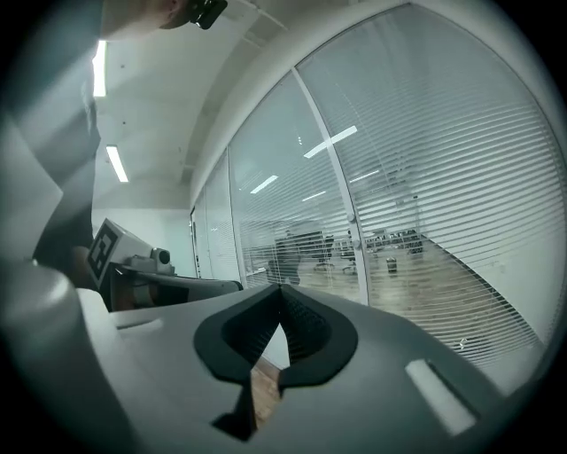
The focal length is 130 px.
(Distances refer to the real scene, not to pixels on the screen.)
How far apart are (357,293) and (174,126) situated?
2706mm

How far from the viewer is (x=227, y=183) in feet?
3.746

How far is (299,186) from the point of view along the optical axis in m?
0.599

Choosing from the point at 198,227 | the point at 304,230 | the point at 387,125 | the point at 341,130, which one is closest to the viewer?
the point at 387,125

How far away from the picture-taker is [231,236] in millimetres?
1116

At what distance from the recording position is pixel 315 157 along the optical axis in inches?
20.78

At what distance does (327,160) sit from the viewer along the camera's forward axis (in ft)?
1.620

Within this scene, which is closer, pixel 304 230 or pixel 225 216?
pixel 304 230

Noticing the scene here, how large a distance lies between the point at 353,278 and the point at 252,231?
0.655m

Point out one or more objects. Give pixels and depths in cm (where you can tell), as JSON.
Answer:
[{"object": "blinds", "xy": [444, 177]}, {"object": "post", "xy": [351, 226], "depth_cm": 43.5}]

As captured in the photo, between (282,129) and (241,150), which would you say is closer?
(282,129)

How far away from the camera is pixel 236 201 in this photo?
1.026 m

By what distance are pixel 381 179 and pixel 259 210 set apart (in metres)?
0.659

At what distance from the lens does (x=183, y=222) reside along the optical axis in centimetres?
279.0

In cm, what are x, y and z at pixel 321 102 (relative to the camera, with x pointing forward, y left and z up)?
(46.6, -16.9, 54.7)

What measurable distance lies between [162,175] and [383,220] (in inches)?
146.94

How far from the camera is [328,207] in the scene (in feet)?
1.670

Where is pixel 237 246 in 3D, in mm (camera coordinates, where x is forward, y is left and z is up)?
(1041, 369, -177)
